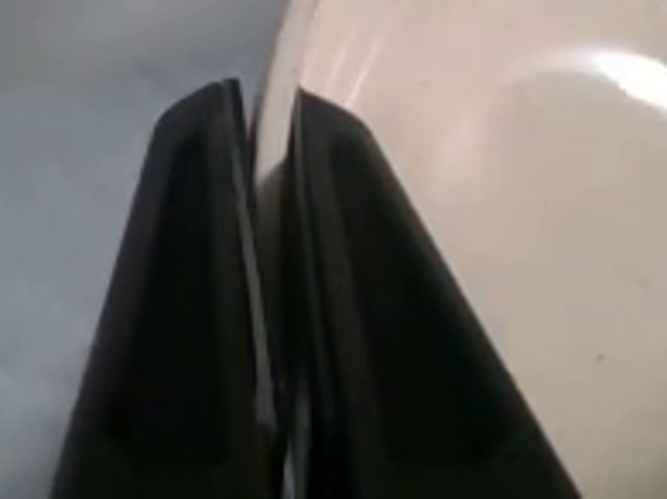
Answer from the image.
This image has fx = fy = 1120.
Q1. Is the gap between the camera and the point at (1, 155) smaller than 20in? (yes/no)
A1. No

Q2. Please compute the straight-line distance between the point at (159, 73) and the point at (1, 155). Round it.
A2. 5in

Q3. Which is nearer in depth, the point at (111, 206) or the point at (59, 25)?
A3. The point at (59, 25)

Q4. Depth to the point at (73, 258), please. Round it.
A4. 28in

Q5. What's the distance to the point at (159, 73) from the camera position? Round it.
A5. 29in

Q6. How far away from the viewer does the point at (29, 357) sit? Round it.
A6. 28in

